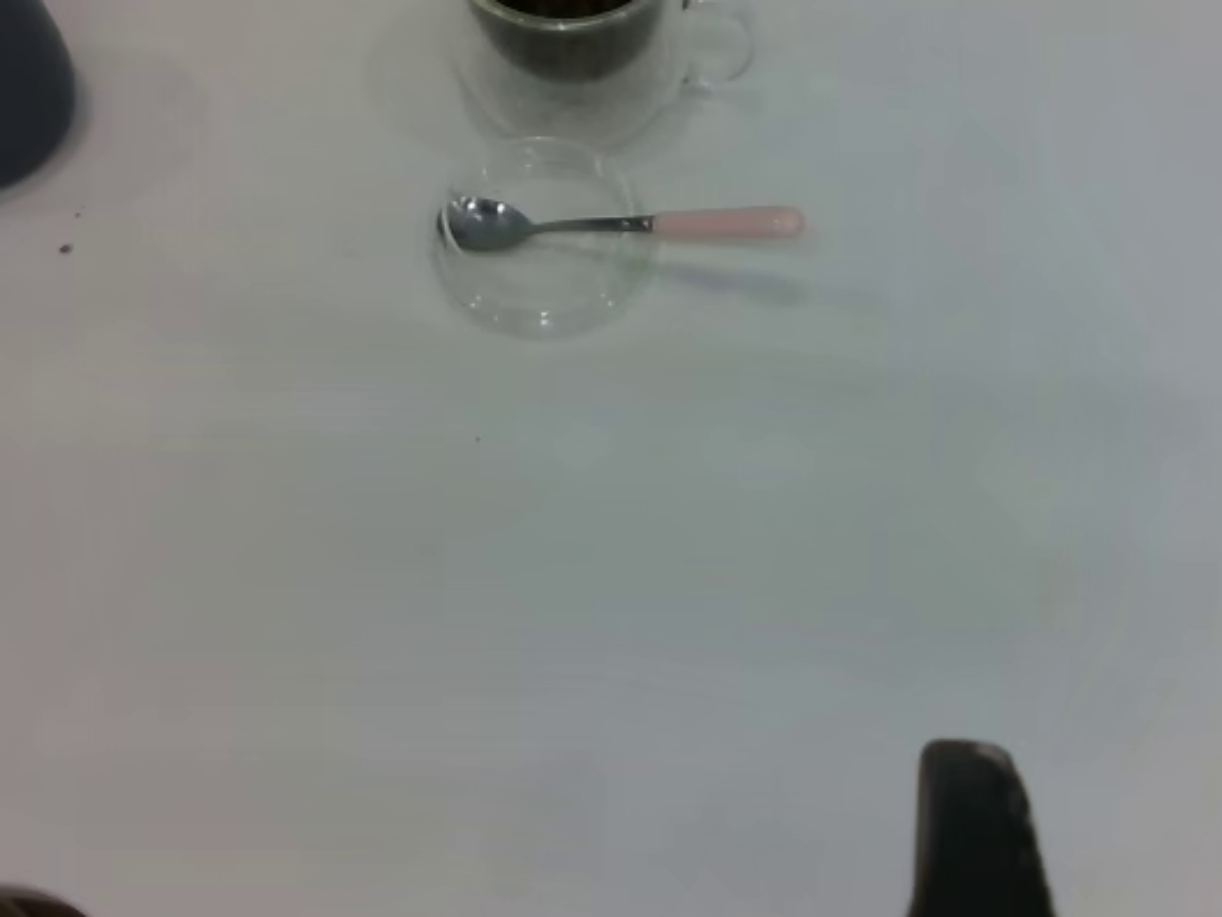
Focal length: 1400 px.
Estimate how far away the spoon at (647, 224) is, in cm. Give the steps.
True span: about 14.3 cm
Edge pixels: (445, 224), (804, 224)
Apparent span = 804 - 445 = 359 px
Distance = focal length * true span / apparent span = 1400 * 14.3 / 359 = 55.8 cm
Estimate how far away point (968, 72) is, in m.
0.62
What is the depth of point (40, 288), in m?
0.55
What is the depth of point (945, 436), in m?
0.53
